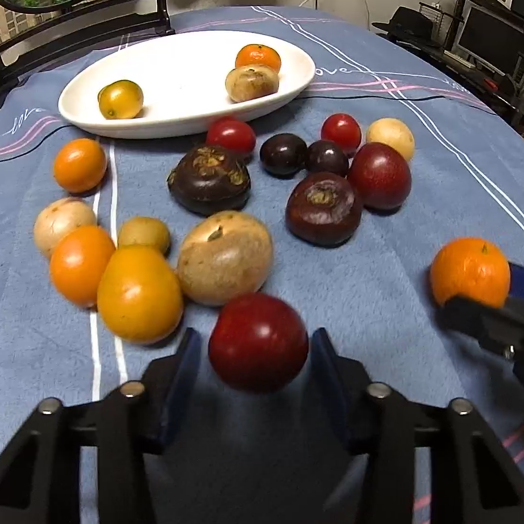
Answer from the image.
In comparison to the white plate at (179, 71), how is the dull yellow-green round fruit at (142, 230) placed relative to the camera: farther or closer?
closer

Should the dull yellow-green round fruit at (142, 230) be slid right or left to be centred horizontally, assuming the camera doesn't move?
right

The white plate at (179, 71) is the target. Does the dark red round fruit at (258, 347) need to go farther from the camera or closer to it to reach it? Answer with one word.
farther

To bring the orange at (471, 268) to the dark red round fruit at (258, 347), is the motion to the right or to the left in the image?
left

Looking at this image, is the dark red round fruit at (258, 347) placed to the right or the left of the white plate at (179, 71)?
right

